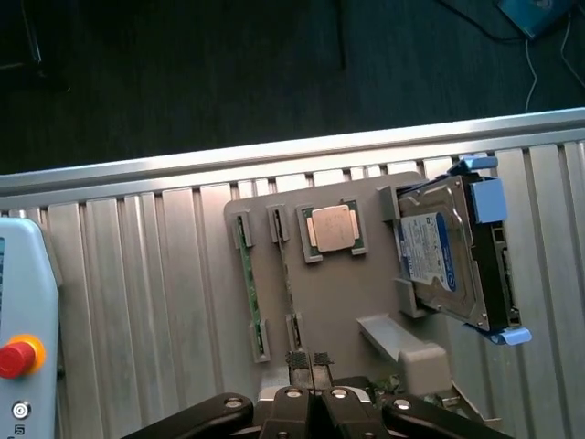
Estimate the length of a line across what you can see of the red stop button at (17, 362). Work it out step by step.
Actual size ≈ 2.9 cm
Edges: (17, 342), (17, 377)
Size in the image = 377 - 342 = 35 px
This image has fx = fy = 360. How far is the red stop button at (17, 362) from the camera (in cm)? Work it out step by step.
Distance from the camera = focal length × actual size / size in the image = 360 × 2.9 / 35 = 29.8 cm
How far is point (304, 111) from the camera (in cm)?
126.1
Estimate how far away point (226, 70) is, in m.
1.259
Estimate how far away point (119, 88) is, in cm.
123.6
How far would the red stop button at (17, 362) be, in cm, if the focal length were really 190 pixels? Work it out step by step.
Distance from the camera = focal length × actual size / size in the image = 190 × 2.9 / 35 = 15.7 cm
